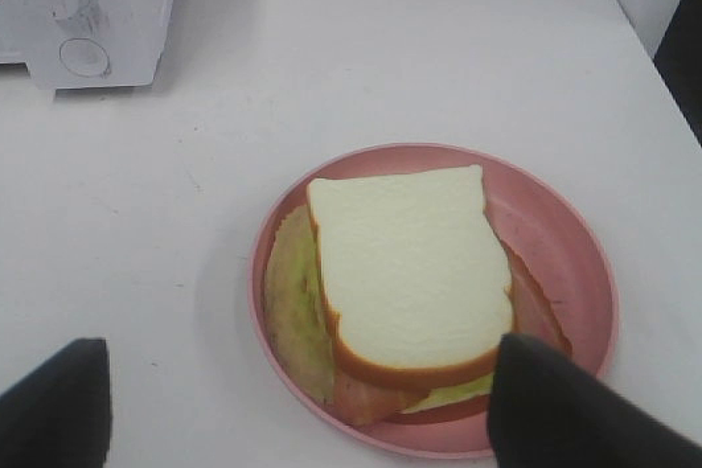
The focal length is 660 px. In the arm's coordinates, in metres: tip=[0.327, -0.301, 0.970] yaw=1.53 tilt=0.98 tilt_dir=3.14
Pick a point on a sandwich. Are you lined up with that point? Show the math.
Sandwich: pixel (406, 270)
Going straight down, the gripper lands: below the image
Offset right in the image ≈ 0.053 m
Offset up in the image ≈ 0.137 m
Image right, in the arm's axes = (cos(yaw), sin(yaw)) = (cos(1.53), sin(1.53)) = (0.041, 0.999)
Image up, in the arm's axes = (-sin(yaw), cos(yaw)) = (-0.999, 0.041)
Move = offset right · image right + offset up · image up = 0.053 · (0.041, 0.999) + 0.137 · (-0.999, 0.041) = (-0.135, 0.059) m
New position = tip + move = (0.327, -0.301) + (-0.135, 0.059) = (0.192, -0.242) m
Distance to move = √((-0.135)² + 0.059²) = 0.147 m
Lined up (within 0.02 m)? 0.147 ≥ 0.02, so no
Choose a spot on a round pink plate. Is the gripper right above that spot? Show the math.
Round pink plate: pixel (565, 239)
Going straight down, the gripper lands: below the image
Offset right in the image ≈ 0.159 m
Offset up in the image ≈ 0.179 m
Image right, in the arm's axes = (cos(yaw), sin(yaw)) = (cos(1.53), sin(1.53)) = (0.041, 0.999)
Image up, in the arm's axes = (-sin(yaw), cos(yaw)) = (-0.999, 0.041)
Move = offset right · image right + offset up · image up = 0.159 · (0.041, 0.999) + 0.179 · (-0.999, 0.041) = (-0.172, 0.166) m
New position = tip + move = (0.327, -0.301) + (-0.172, 0.166) = (0.155, -0.135) m
Distance to move = √((-0.172)² + 0.166²) = 0.239 m
Lined up (within 0.02 m)? 0.239 ≥ 0.02, so no
